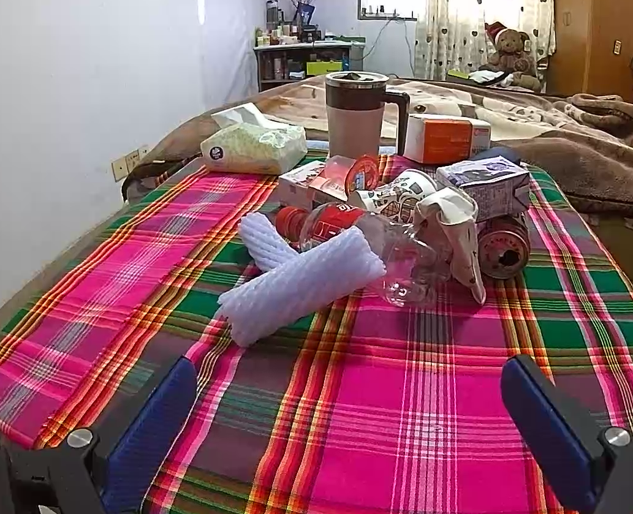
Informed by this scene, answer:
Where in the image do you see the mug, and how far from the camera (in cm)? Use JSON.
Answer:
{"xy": [355, 113], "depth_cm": 47.8}

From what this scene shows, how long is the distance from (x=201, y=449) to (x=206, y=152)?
444 millimetres

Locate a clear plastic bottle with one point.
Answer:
[373, 241]

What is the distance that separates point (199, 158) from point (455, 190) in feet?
1.588

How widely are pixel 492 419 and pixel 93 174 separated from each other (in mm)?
1581

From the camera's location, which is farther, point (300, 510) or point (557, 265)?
point (557, 265)

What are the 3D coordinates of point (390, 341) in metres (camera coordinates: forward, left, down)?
(0.248, -0.049, 0.057)

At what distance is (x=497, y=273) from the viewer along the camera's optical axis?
296mm

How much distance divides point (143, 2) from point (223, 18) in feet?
2.404

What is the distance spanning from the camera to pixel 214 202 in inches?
17.57

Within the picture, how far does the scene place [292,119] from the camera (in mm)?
982

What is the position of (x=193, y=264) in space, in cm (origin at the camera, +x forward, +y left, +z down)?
(33.8, 11.4, 0.7)

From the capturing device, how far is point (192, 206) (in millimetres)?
444

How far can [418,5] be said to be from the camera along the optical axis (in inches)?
88.79

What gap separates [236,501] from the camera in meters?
0.155

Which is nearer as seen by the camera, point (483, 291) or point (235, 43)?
point (483, 291)

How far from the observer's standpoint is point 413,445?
0.178m

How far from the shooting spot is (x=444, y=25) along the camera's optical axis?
7.323 feet

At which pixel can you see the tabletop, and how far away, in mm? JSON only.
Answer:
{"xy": [391, 432], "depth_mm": 187}

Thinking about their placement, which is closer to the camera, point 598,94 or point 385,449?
point 385,449
